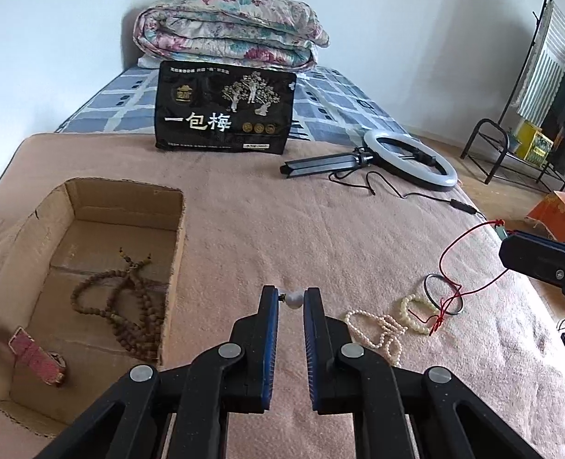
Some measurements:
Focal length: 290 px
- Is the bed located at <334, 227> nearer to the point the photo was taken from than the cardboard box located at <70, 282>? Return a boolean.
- false
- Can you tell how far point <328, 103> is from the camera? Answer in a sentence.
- The z-distance from the camera to point <328, 103> is 86.6cm.
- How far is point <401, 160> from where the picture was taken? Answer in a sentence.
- From the lens, point <401, 160> is about 54.7cm away.
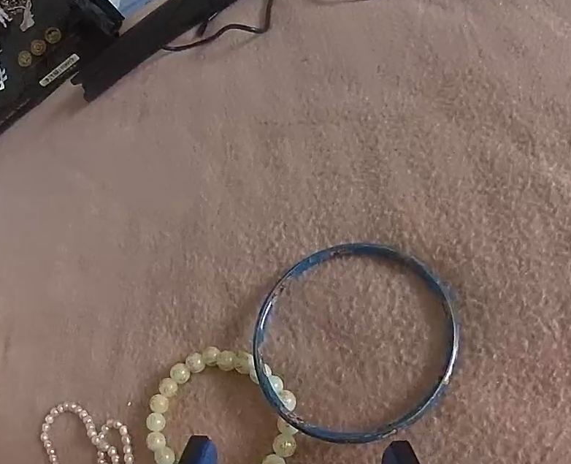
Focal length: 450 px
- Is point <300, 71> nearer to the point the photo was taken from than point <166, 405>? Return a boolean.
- false
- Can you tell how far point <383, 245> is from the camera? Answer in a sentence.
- The z-distance from the camera to point <383, 245> is 15.9cm.
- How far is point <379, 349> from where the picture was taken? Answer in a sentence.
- From the lens, point <379, 349> is about 14.3cm away.
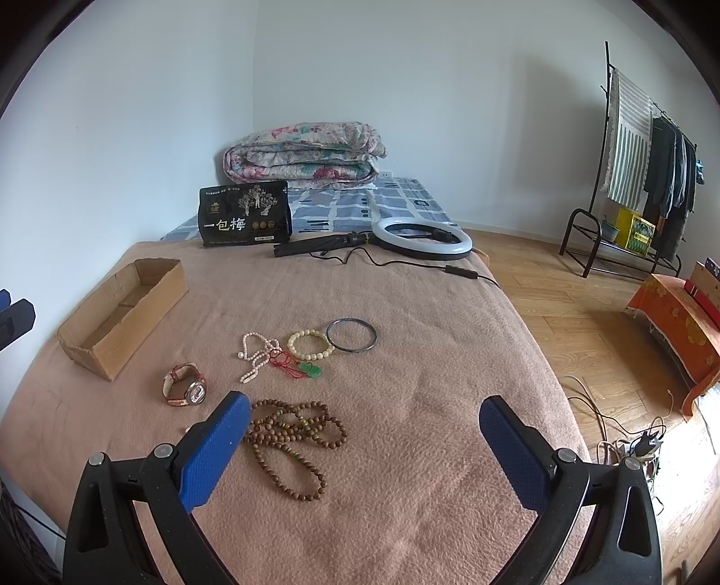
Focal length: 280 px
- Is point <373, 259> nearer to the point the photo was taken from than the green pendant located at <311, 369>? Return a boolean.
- false
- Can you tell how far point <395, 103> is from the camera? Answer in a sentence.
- The z-distance from the camera to point <395, 103> is 129.0cm.
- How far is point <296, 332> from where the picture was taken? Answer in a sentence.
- From the lens, point <296, 332> is about 38.7cm away.
